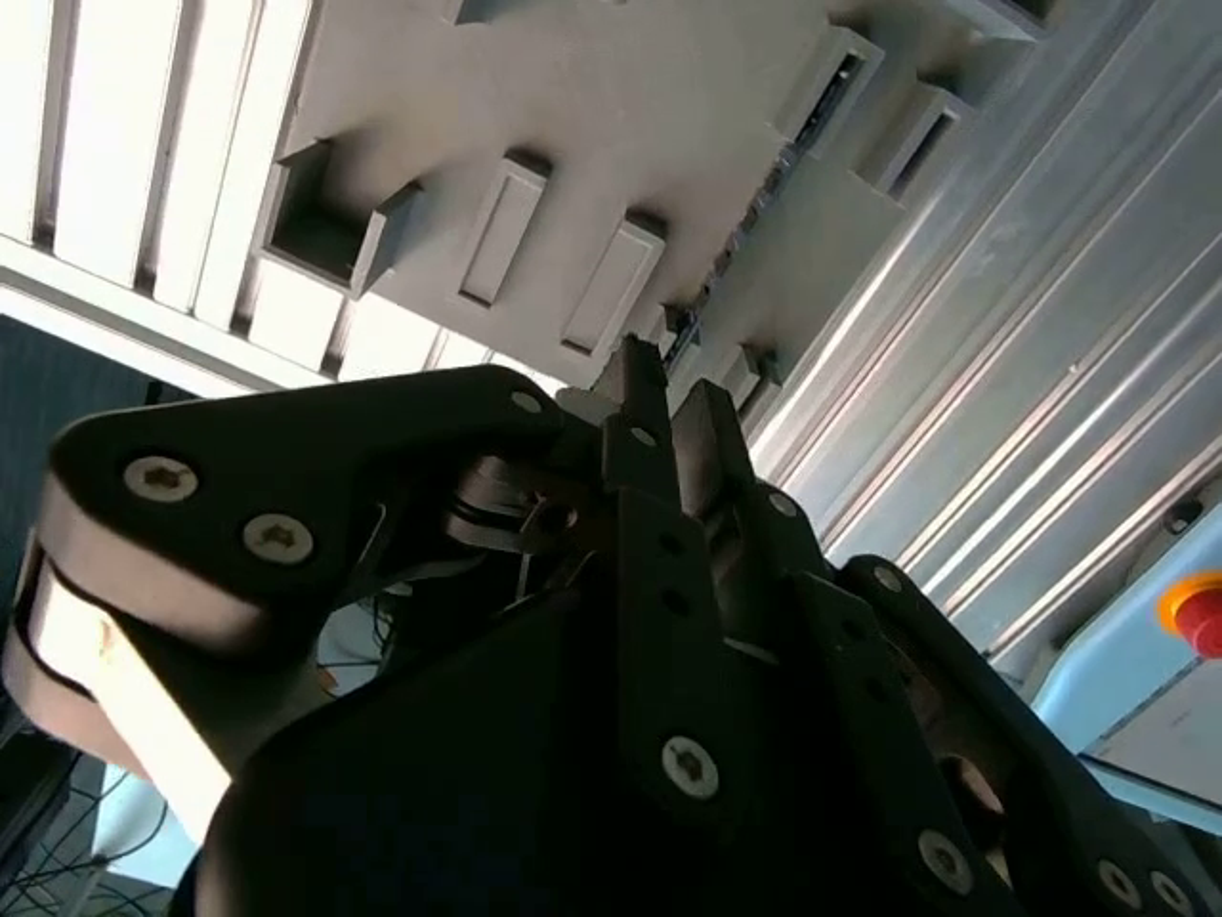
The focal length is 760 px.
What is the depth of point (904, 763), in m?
0.079
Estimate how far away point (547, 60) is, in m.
0.251
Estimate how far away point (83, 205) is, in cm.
29.0
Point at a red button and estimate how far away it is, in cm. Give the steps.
Location: (1198, 616)
Endpoints: (1198, 593), (1198, 652)
Size in pixels = 652 − 593 = 59 px
Actual size ≈ 2.5 cm
Depth = focal length × actual size / size in pixels = 760 × 2.5 / 59 = 32.2 cm
